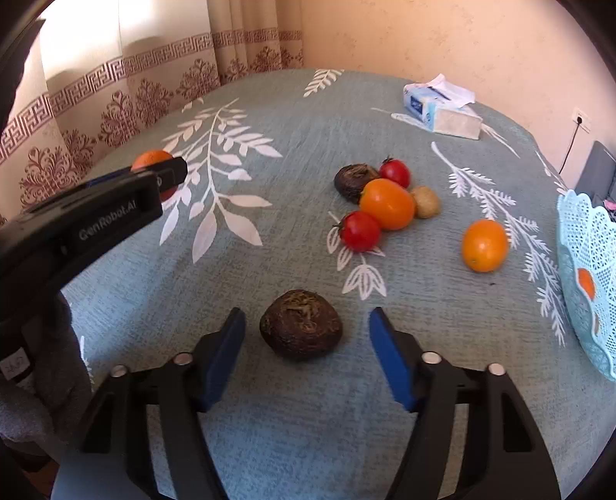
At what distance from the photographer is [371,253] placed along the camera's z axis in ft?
0.526

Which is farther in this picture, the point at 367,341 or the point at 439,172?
the point at 439,172

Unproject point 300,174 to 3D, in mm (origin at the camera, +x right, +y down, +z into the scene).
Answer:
(-7, -72, 218)

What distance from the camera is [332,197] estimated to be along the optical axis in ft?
0.647

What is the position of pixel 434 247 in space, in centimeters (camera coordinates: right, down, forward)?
(9.5, -0.2, 16.1)

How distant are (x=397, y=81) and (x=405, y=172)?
0.383m

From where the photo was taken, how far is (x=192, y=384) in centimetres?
6.2

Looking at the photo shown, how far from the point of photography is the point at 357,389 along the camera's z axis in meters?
0.103

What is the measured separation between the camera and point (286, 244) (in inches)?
6.59

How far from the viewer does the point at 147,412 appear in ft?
0.292

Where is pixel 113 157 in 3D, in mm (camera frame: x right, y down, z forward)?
(-315, -152, 267)

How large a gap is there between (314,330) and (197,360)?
5.6 cm

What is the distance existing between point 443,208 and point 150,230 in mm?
265

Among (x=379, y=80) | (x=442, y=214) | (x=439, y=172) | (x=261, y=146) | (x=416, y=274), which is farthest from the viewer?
(x=379, y=80)

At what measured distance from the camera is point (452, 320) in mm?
125

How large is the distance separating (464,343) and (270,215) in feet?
0.548

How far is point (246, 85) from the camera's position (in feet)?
1.455

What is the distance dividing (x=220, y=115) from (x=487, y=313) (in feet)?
1.424

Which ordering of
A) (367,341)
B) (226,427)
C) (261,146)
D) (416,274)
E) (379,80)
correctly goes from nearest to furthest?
(226,427) → (367,341) → (416,274) → (261,146) → (379,80)

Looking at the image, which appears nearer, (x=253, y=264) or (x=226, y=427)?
(x=226, y=427)

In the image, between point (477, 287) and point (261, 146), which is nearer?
point (477, 287)

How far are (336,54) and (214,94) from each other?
2.481 ft

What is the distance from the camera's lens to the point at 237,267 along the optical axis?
0.155 meters
